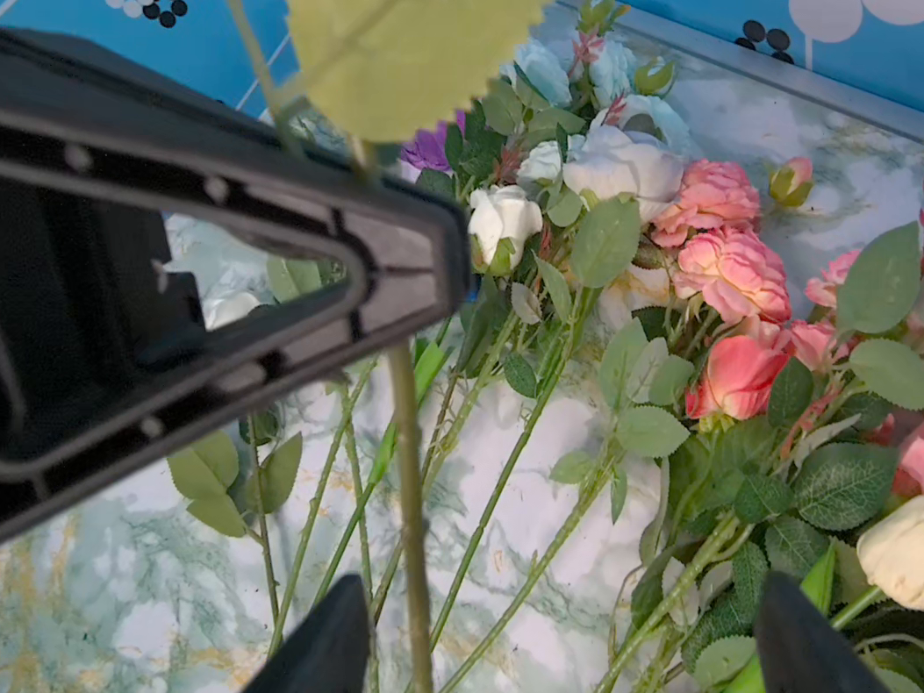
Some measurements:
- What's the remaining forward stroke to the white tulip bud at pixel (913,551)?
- Something like 110 mm.
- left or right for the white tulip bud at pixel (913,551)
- For the white tulip bud at pixel (913,551), it's right.
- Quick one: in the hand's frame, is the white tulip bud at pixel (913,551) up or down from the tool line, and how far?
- For the arm to point straight at the white tulip bud at pixel (913,551), its up/down shift in gripper coordinates is 120 mm down.
